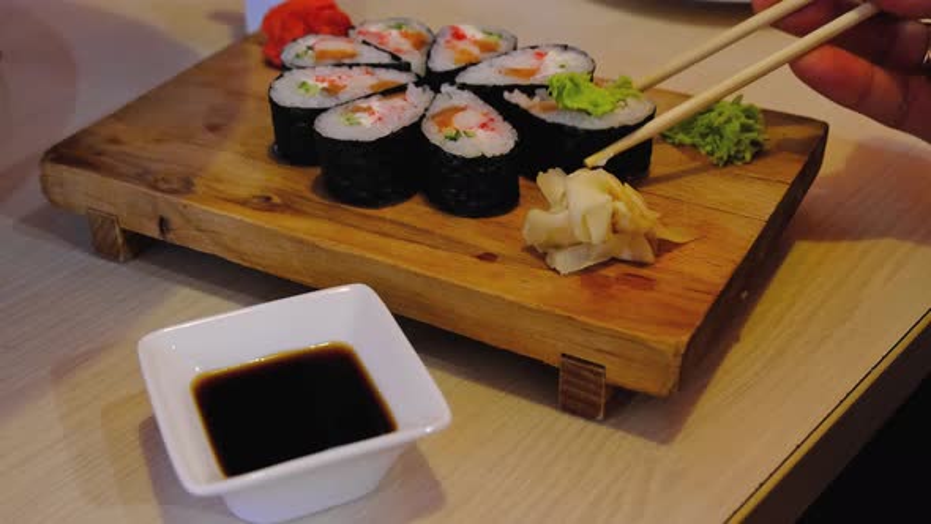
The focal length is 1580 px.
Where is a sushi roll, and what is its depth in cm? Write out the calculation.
Location: (579, 134)
Endpoints: (512, 120), (652, 144)
Apparent span = sqrt((652 - 512)**2 + (144 - 120)**2) = 142 px
Real span ~ 4.9 cm
Distance = focal length * real span / apparent span = 1580 * 4.9 / 142 = 54.5 cm
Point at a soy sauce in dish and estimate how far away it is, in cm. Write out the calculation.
Location: (289, 406)
Endpoints: (202, 422), (377, 392)
Apparent span = sqrt((377 - 202)**2 + (422 - 392)**2) = 178 px
Real span ~ 5.3 cm
Distance = focal length * real span / apparent span = 1580 * 5.3 / 178 = 47.0 cm
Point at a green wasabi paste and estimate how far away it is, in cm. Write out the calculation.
Location: (723, 131)
Endpoints: (663, 134), (762, 130)
Apparent span = sqrt((762 - 663)**2 + (134 - 130)**2) = 99 px
Real span ~ 3.6 cm
Distance = focal length * real span / apparent span = 1580 * 3.6 / 99 = 57.5 cm
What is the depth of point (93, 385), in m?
0.516
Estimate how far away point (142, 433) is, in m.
0.498
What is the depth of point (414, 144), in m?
0.548
